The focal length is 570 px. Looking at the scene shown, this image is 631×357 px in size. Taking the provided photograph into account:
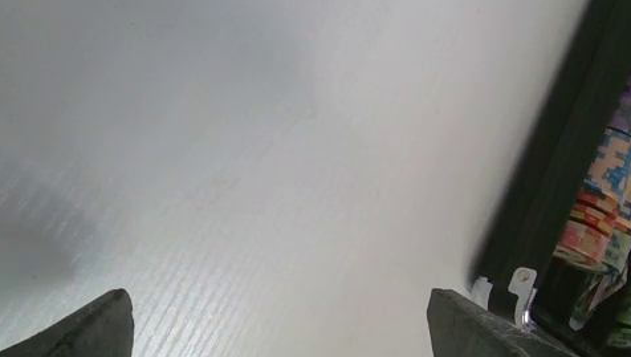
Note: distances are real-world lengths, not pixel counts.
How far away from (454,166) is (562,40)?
10.8 cm

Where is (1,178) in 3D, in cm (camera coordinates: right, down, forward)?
(-7.4, 0.0, 13.1)

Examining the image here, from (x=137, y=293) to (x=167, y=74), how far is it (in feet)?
0.208

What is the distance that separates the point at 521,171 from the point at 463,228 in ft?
0.177

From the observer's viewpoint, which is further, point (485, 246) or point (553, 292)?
point (553, 292)

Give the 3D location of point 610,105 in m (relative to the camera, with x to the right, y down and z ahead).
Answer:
(0.149, -0.036, 0.300)

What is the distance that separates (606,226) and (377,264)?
13.5 cm

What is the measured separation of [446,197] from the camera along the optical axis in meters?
0.272

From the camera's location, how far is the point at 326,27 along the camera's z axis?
196 mm

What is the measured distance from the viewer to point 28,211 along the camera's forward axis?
0.448ft

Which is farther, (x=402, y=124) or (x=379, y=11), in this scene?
(x=402, y=124)

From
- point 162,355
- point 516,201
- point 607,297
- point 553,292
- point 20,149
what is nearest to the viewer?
point 20,149

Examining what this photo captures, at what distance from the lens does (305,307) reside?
0.217 meters

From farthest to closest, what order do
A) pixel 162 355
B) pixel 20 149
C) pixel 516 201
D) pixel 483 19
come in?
pixel 516 201 → pixel 483 19 → pixel 162 355 → pixel 20 149

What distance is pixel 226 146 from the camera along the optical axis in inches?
6.93

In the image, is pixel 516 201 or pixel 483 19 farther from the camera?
pixel 516 201

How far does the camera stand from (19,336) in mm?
140

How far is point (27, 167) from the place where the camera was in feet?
0.441

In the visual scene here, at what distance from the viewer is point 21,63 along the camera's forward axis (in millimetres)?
130

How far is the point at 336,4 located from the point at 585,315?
299 millimetres

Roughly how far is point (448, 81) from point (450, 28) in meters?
0.022

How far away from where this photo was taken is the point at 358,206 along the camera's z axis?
8.95 inches

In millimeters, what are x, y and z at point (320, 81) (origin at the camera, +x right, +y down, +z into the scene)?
(1, -33, 199)
